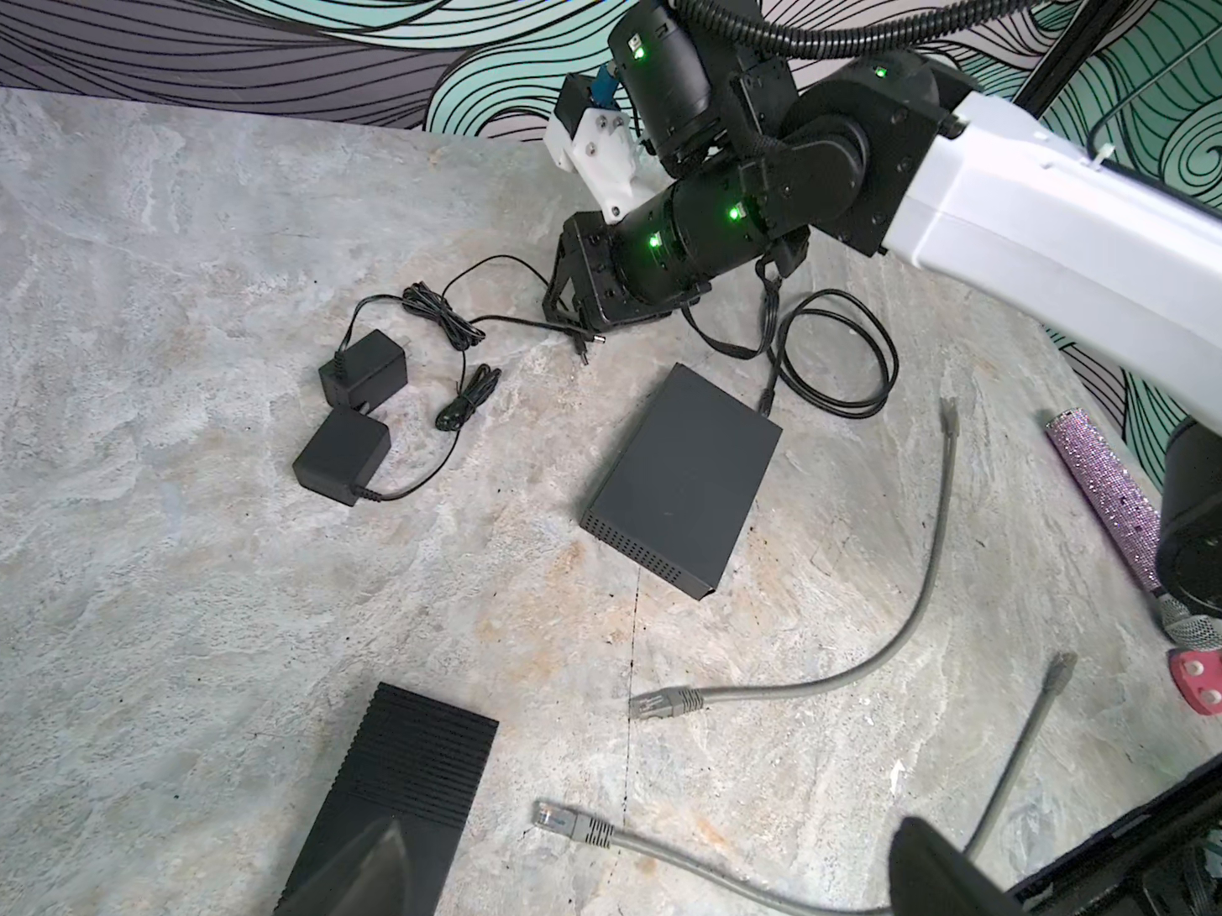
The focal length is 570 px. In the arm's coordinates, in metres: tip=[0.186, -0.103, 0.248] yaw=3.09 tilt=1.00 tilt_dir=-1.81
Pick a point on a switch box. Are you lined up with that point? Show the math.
Switch box: pixel (412, 768)
Where the gripper would land if lowered straight down: (512, 852)
Offset right in the image ≈ -0.056 m
Offset up in the image ≈ 0.035 m
Image right, in the arm's axes = (cos(yaw), sin(yaw)) = (cos(3.09), sin(3.09)) = (-0.999, 0.052)
Image up, in the arm's axes = (-sin(yaw), cos(yaw)) = (-0.052, -0.999)
Move = offset right * image right + offset up * image up = -0.056 * (-0.999, 0.052) + 0.035 * (-0.052, -0.999) = (0.054, -0.038) m
New position = tip + move = (0.186, -0.103) + (0.054, -0.038) = (0.240, -0.141) m
Length of the move = sqrt(0.054^2 + (-0.038)^2) = 0.066 m
Lined up (within 0.02 m)? 0.066 >= 0.02, so no
